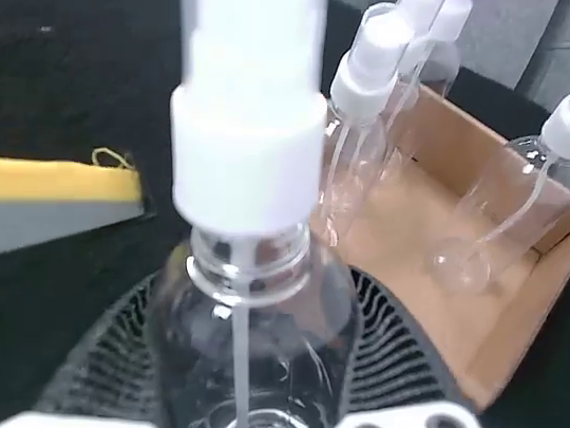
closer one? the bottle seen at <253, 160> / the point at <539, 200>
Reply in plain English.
The nearer to the camera, of the bottle seen at <253, 160> and the point at <539, 200>, is the bottle seen at <253, 160>.
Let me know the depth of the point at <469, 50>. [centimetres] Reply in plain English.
The point at <469, 50> is at a depth of 53.8 cm.
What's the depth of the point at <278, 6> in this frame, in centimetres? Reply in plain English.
The distance from the camera to the point at <278, 6> is 6.6 cm.
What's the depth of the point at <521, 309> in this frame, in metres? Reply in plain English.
The depth of the point at <521, 309> is 0.249 m.
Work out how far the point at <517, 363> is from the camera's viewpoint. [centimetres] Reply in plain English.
Looking through the camera, the point at <517, 363> is about 20.3 cm away.
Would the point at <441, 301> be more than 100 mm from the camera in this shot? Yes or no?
yes
